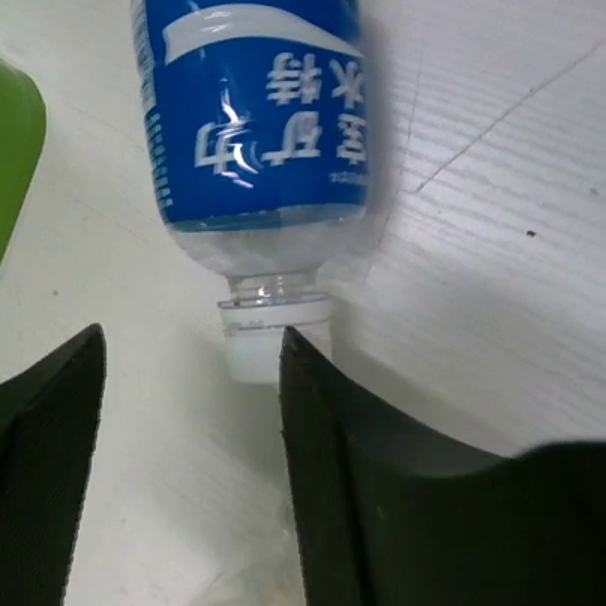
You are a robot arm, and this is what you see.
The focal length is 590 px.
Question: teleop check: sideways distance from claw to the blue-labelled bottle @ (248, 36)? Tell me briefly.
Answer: Maybe 0.014 m to the right.

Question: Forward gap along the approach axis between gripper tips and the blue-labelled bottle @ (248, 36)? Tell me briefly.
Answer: Roughly 0.054 m.

